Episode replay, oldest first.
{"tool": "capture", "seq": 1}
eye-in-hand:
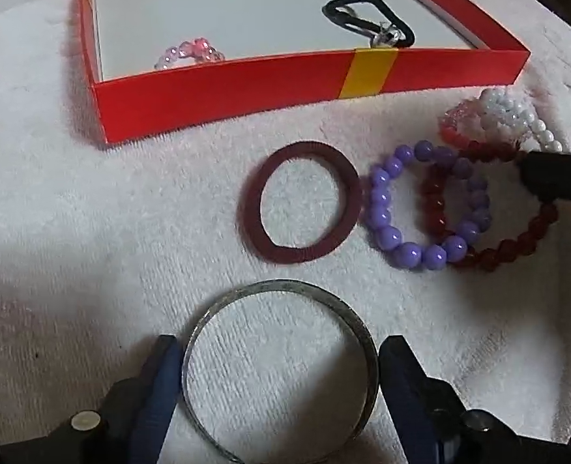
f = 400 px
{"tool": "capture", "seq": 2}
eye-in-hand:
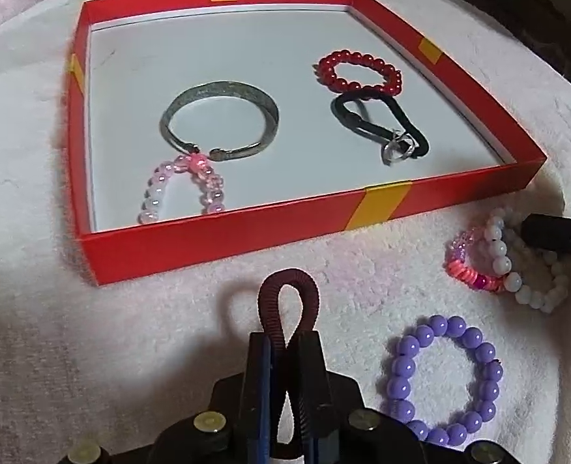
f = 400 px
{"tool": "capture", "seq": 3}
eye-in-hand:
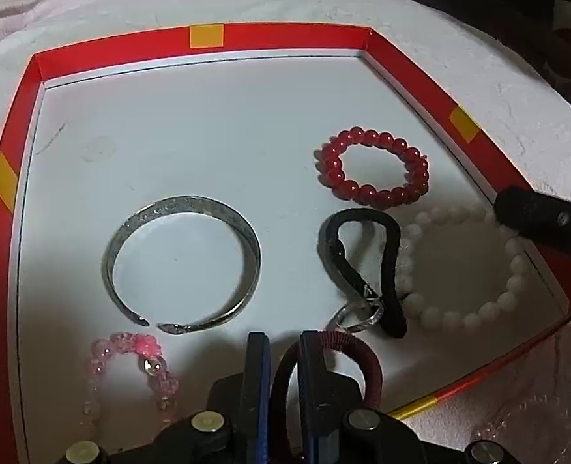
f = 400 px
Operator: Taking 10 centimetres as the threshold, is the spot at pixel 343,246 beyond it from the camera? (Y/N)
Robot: Y
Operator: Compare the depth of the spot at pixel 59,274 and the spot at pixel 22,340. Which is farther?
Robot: The spot at pixel 59,274
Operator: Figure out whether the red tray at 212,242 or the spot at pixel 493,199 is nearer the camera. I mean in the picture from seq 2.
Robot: The red tray at 212,242
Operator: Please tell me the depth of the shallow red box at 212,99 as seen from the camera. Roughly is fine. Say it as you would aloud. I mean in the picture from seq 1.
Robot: Sixteen centimetres
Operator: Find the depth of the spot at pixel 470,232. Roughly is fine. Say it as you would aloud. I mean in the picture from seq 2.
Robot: Twenty centimetres
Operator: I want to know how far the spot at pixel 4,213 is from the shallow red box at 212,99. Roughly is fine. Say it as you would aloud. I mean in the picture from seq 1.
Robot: Ten centimetres
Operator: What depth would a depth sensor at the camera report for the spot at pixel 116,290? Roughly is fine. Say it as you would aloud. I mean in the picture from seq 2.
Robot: Fifteen centimetres
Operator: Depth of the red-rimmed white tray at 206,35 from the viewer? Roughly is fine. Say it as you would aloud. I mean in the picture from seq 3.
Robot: Twenty-six centimetres
